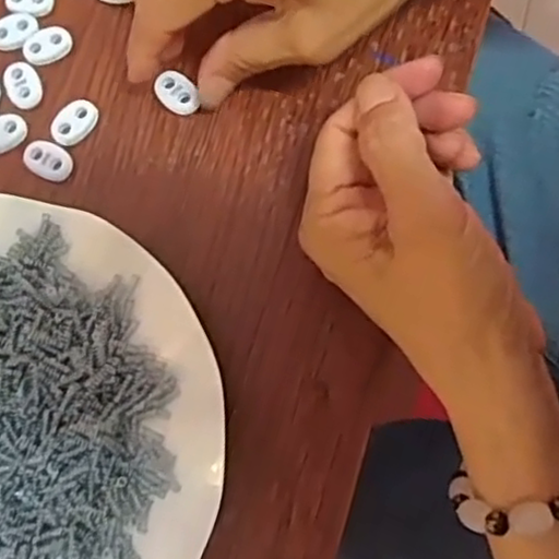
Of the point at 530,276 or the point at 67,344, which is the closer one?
the point at 67,344

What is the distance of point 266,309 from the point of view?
0.305 m

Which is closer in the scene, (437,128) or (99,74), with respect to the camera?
(437,128)

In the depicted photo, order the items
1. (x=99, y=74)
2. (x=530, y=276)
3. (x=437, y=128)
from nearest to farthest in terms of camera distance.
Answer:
(x=437, y=128) → (x=99, y=74) → (x=530, y=276)

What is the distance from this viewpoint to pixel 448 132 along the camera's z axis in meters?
0.268

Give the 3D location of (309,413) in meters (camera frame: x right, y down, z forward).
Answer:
(0.011, 0.052, 0.295)

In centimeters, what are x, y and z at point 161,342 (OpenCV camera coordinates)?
(-4.6, 2.4, 28.6)

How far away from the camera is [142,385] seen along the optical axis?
0.935 ft

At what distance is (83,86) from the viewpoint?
1.070 ft

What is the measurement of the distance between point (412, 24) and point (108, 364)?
7.80 inches

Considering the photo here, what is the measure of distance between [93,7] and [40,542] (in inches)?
9.05

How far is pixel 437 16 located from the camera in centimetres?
32.6

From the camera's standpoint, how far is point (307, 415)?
295 millimetres

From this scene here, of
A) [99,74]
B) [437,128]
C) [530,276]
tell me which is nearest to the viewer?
[437,128]

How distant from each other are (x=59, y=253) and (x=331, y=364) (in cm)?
11.9

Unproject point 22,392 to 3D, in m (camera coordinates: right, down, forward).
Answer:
(-0.100, 0.043, 0.286)

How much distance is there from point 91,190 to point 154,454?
0.382 feet

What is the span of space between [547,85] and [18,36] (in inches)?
11.84

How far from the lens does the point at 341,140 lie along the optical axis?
268 millimetres

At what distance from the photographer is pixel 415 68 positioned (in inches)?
10.29

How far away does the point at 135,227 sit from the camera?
314 mm

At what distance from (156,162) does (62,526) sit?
0.498 feet
